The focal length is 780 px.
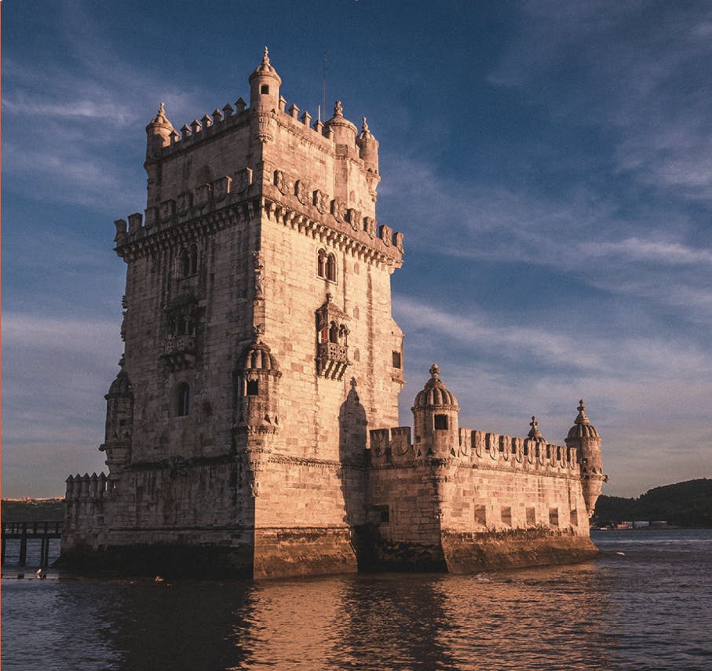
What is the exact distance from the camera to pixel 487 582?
33812 millimetres

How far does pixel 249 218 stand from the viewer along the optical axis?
37969 mm

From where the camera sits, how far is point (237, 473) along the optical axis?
35000 mm

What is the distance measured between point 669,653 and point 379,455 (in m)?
22.1

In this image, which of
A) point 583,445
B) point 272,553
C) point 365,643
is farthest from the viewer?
point 583,445

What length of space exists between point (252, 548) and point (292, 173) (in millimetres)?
19290

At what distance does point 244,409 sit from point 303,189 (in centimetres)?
1224

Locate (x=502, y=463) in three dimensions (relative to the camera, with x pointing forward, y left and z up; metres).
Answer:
(43.59, -8.15, -7.14)

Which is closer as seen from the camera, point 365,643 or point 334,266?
point 365,643

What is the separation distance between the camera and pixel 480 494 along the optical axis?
135 ft

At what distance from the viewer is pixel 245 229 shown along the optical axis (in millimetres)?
38031

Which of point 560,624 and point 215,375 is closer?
point 560,624

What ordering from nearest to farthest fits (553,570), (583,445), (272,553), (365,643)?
(365,643)
(272,553)
(553,570)
(583,445)

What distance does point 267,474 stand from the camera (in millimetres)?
34875

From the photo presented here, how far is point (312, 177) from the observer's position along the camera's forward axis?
4256 cm

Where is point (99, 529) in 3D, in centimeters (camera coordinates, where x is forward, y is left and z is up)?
(4134, 1358, -1026)

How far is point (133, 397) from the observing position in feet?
135

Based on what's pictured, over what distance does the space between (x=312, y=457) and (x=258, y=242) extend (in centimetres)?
1067

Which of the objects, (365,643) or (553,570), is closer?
(365,643)

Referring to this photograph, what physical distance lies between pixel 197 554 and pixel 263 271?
44.0ft

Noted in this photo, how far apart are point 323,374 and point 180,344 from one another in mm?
7264

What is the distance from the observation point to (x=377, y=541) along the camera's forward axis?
39.8 meters

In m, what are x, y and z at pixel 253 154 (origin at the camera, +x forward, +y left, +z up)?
(39.59, 5.21, 9.19)
